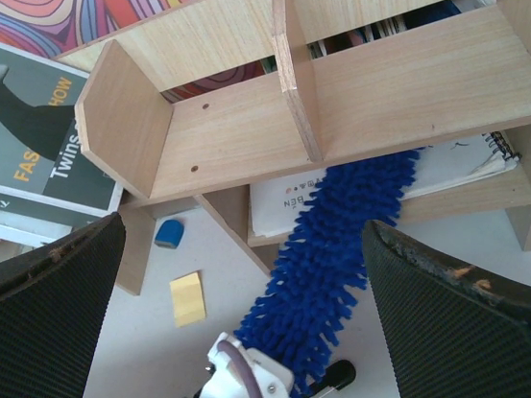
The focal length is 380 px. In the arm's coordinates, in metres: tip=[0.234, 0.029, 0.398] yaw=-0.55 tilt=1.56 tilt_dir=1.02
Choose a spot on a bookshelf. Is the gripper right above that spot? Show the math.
Bookshelf: pixel (472, 72)
Spot straight below the gripper: (333, 335)
Gap right in the image ≈ 0.153 m
Gap up in the image ≈ 0.198 m
Image right, in the arm's axes = (cos(yaw), sin(yaw)) = (cos(-0.55), sin(-0.55)) = (0.853, -0.523)
Image up, in the arm's axes = (-sin(yaw), cos(yaw)) = (0.523, 0.853)
Move = gap right × image right + gap up × image up = 0.153 × (0.853, -0.523) + 0.198 × (0.523, 0.853) = (0.234, 0.089) m
Target = tip + move = (0.234, 0.029) + (0.234, 0.089) = (0.468, 0.118) m
Distance to move = √(0.234² + 0.089²) = 0.250 m
Lined up (within 0.02 m)? 0.250 ≥ 0.02, so no
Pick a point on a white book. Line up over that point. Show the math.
White book: pixel (27, 230)
Spot straight below the gripper: (333, 335)
Gap right in the image ≈ -0.271 m
Gap up in the image ≈ 0.112 m
Image right, in the arm's axes = (cos(yaw), sin(yaw)) = (cos(-0.55), sin(-0.55)) = (0.853, -0.523)
Image up, in the arm's axes = (-sin(yaw), cos(yaw)) = (0.523, 0.853)
Move = gap right × image right + gap up × image up = -0.271 × (0.853, -0.523) + 0.112 × (0.523, 0.853) = (-0.173, 0.237) m
Target = tip + move = (0.234, 0.029) + (-0.173, 0.237) = (0.061, 0.266) m
Distance to move = √((-0.173)² + 0.237²) = 0.293 m
Lined up before the move (within 0.02 m)? 0.293 ≥ 0.02, so no
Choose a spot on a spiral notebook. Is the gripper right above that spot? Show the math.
Spiral notebook: pixel (453, 163)
Spot straight below the gripper: (333, 335)
Gap right in the image ≈ 0.133 m
Gap up in the image ≈ 0.188 m
Image right, in the arm's axes = (cos(yaw), sin(yaw)) = (cos(-0.55), sin(-0.55)) = (0.853, -0.523)
Image up, in the arm's axes = (-sin(yaw), cos(yaw)) = (0.523, 0.853)
Move = gap right × image right + gap up × image up = 0.133 × (0.853, -0.523) + 0.188 × (0.523, 0.853) = (0.212, 0.091) m
Target = tip + move = (0.234, 0.029) + (0.212, 0.091) = (0.446, 0.120) m
Distance to move = √(0.212² + 0.091²) = 0.231 m
Lined up (within 0.02 m)? 0.231 ≥ 0.02, so no
